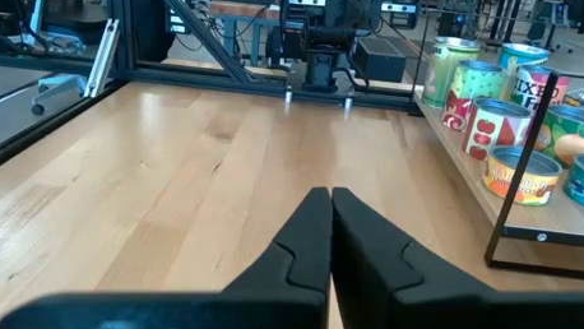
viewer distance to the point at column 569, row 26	451 cm.
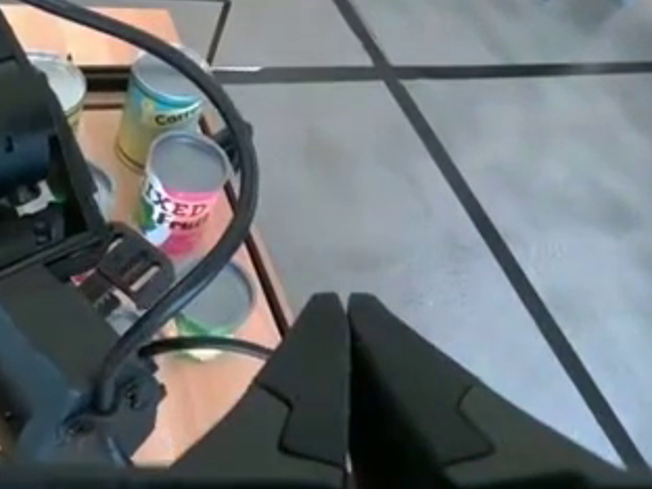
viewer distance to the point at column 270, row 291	60 cm.
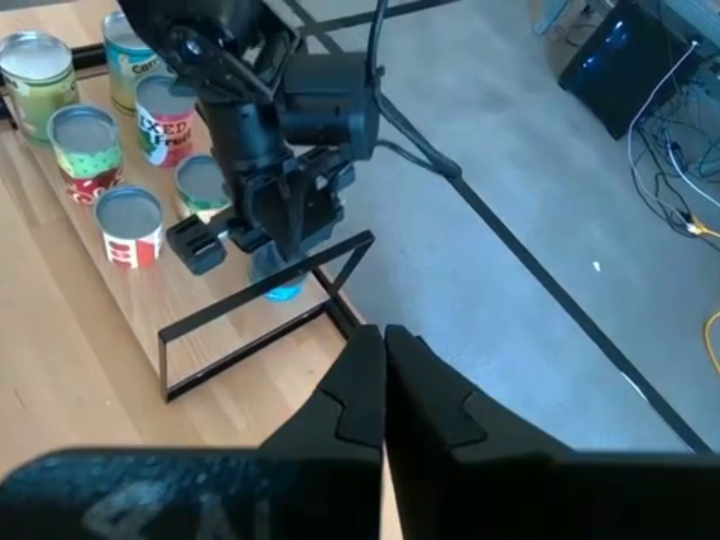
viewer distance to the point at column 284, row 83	33 cm.
